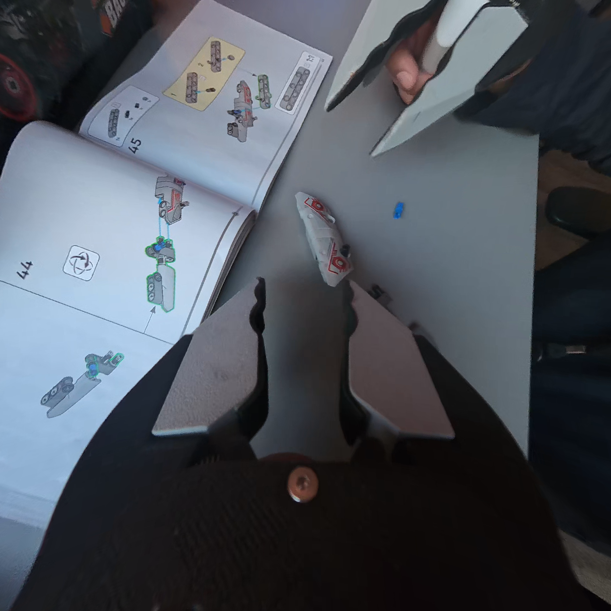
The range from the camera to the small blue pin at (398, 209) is 20.9 cm.
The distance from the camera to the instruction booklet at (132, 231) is 14.2 cm.
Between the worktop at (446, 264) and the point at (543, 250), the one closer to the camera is the worktop at (446, 264).
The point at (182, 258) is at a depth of 14.2 cm.
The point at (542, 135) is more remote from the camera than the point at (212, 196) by 12.2 cm.
